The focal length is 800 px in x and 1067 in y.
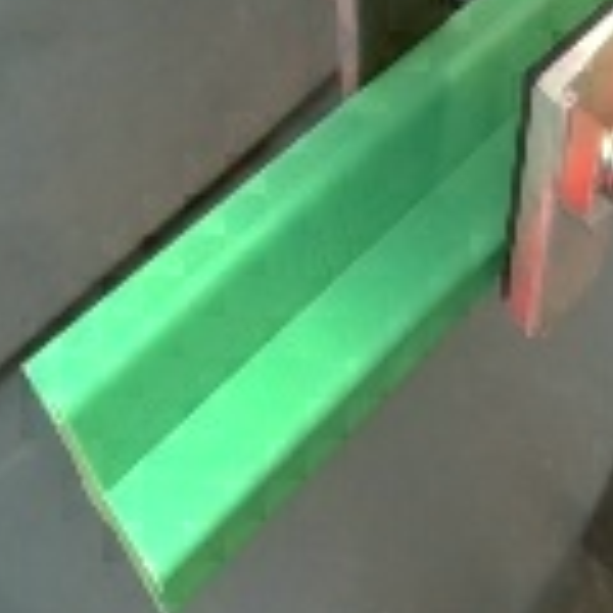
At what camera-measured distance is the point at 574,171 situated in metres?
0.12

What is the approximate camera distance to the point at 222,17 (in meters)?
0.38

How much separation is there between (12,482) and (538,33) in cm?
25.1

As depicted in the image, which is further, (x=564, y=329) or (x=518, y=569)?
(x=564, y=329)

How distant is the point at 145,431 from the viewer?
11.8 cm

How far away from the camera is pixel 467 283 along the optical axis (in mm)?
134

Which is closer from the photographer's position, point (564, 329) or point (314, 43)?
point (564, 329)

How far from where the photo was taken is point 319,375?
0.408 feet

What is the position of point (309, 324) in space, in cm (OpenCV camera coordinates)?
(0.1, 0.2, 13.0)

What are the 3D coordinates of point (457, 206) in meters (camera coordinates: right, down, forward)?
(0.027, -0.013, 0.139)

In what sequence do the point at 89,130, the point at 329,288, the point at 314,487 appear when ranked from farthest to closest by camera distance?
the point at 89,130 > the point at 314,487 > the point at 329,288

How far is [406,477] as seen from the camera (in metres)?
0.30

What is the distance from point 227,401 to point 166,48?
0.27 m

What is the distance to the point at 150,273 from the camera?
0.393 feet

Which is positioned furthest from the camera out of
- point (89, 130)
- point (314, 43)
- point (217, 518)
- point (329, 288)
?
point (314, 43)

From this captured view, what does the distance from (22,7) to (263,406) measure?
0.877 feet

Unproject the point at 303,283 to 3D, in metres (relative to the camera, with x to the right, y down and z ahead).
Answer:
(0.000, -0.003, 0.130)

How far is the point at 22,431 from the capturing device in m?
0.34

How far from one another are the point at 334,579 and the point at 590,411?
0.370ft

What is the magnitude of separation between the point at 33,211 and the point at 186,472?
0.25 metres

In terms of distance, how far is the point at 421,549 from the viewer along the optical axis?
288mm

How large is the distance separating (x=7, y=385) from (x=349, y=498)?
148mm

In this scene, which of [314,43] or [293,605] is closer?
[293,605]
